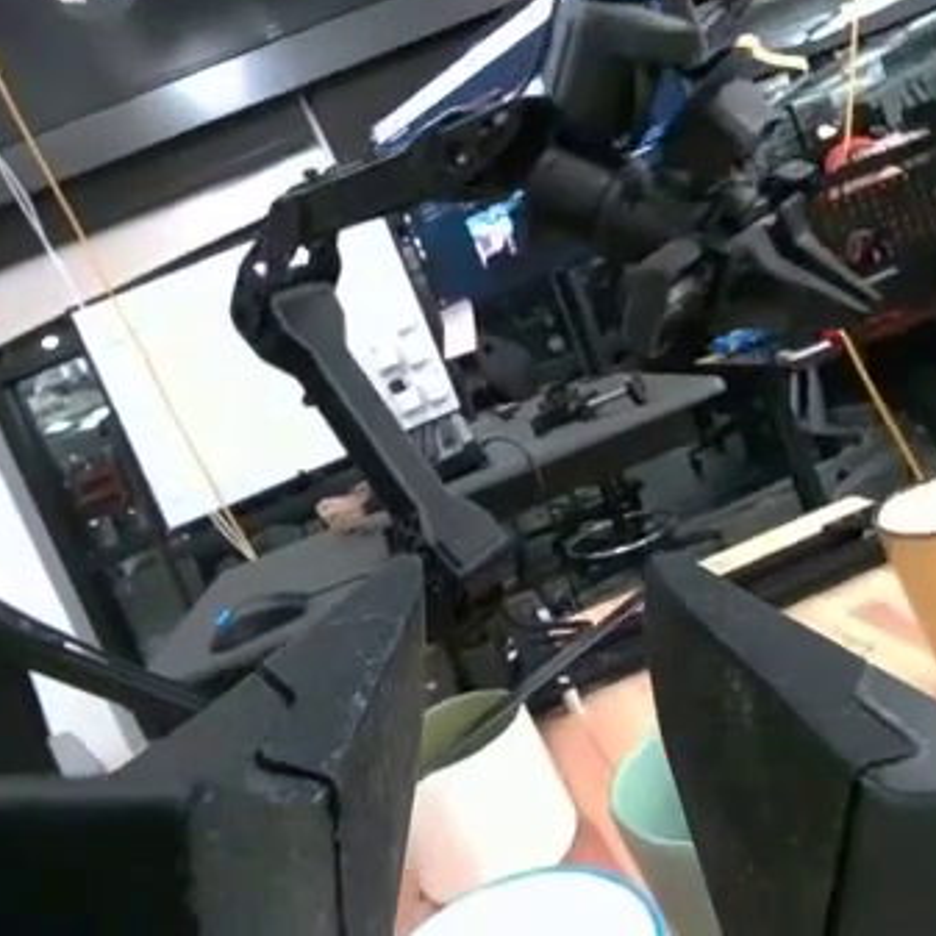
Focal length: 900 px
Operator: Is the white mug seen at 492,812 less than 0.21 meters from where the fingers end? Yes or no?
Robot: no
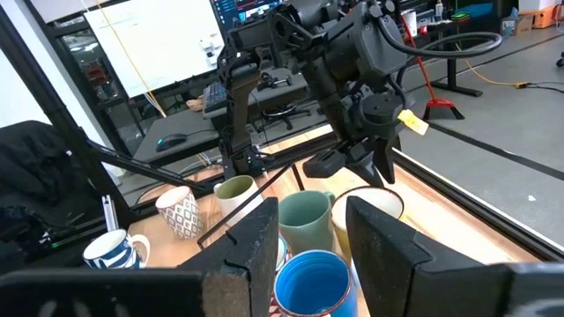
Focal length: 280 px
Operator: Is the blue mug seen at 314,283 less than 0.14 meters from where the fingers end? Yes or no?
Robot: no
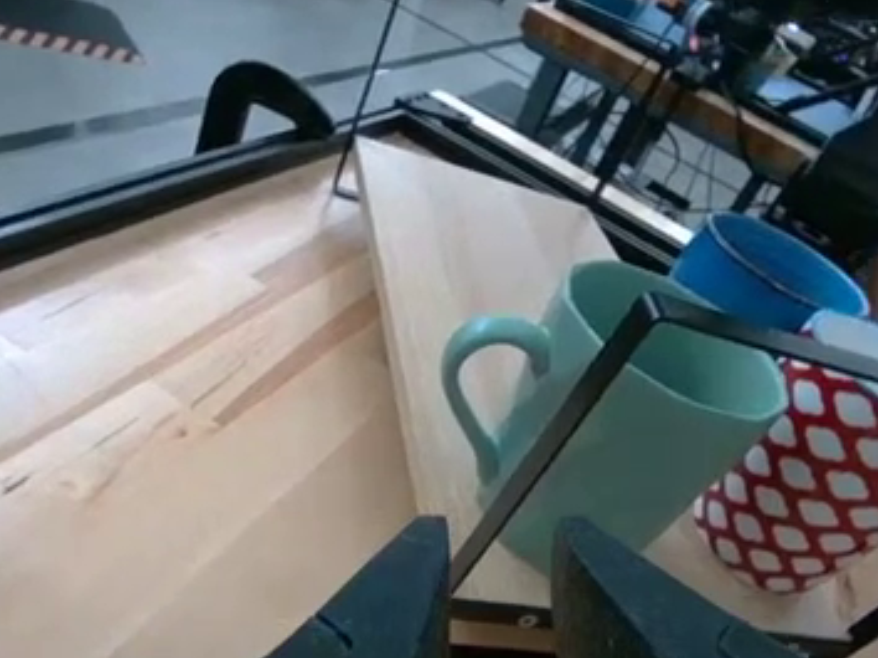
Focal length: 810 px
Operator: Is the red-patterned mug seen at 869,448 less than 0.19 meters from where the fingers end? Yes or no?
Robot: no
